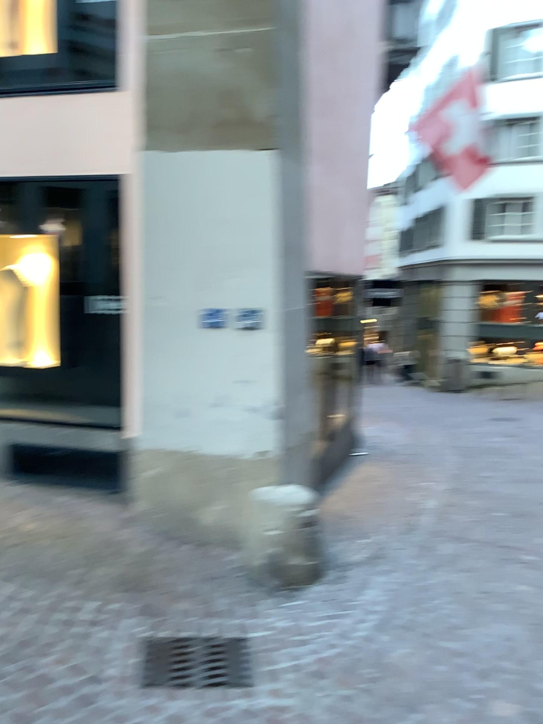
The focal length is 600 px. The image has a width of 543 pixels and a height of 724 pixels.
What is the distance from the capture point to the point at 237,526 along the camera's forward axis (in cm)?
373

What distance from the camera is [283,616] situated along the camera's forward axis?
3.06 m

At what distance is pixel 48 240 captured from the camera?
459 cm

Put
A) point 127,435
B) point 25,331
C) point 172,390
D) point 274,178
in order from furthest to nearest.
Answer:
point 25,331
point 127,435
point 172,390
point 274,178

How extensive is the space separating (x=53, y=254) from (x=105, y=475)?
5.76 ft

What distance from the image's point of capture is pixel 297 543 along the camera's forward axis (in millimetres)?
3451

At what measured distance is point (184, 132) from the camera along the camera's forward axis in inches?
144

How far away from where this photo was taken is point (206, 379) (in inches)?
147

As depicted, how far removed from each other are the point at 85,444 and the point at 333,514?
2064 mm

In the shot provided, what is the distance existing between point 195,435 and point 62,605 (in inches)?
48.2

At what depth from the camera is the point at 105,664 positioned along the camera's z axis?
2.55 meters

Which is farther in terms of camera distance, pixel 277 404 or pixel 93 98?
pixel 93 98

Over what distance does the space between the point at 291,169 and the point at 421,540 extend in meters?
2.79

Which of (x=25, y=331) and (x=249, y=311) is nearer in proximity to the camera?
(x=249, y=311)

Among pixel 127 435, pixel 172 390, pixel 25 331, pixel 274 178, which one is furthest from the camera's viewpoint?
pixel 25 331

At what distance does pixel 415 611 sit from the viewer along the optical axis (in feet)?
10.6

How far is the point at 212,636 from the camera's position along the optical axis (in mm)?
2846

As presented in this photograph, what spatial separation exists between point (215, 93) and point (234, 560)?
2.77 m

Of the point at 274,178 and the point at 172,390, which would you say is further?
the point at 172,390

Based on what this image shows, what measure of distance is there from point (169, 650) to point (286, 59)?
3.21 meters

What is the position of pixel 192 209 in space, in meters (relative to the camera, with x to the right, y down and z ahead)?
(-0.48, -0.89, 3.67)

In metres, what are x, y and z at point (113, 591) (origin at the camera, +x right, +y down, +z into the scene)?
(-0.82, 1.23, 3.12)

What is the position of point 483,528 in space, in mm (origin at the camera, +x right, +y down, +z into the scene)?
(1702, 1395, 4789)
